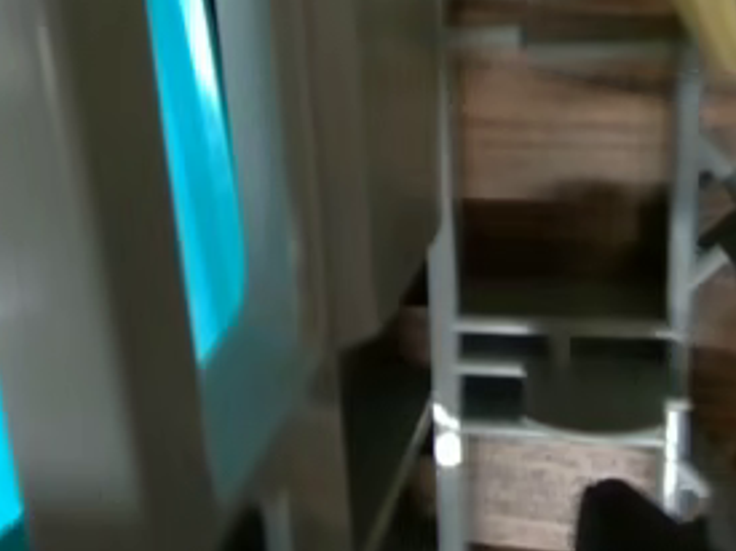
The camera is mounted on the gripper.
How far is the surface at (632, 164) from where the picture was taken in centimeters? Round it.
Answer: 13 centimetres.
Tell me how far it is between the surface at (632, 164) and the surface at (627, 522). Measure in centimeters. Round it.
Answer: 7 centimetres.
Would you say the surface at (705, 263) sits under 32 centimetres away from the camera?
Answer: Yes.
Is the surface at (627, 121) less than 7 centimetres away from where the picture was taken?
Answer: No.
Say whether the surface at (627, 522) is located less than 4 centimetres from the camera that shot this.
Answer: No.
